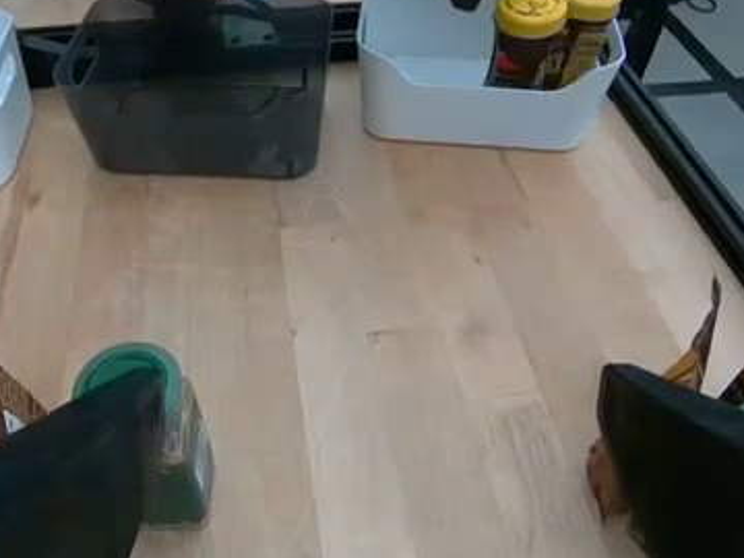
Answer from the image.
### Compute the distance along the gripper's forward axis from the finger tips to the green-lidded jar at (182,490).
about 161 millimetres

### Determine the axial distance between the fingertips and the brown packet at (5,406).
about 141 millimetres

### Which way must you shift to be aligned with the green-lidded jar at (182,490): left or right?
left

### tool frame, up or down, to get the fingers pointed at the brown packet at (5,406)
down

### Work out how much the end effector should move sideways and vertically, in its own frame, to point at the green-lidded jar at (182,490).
left: 74 millimetres, down: 146 millimetres

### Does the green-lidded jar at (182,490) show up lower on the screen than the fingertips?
yes

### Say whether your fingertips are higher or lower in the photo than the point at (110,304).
lower

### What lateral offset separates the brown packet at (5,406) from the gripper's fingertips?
left: 138 millimetres

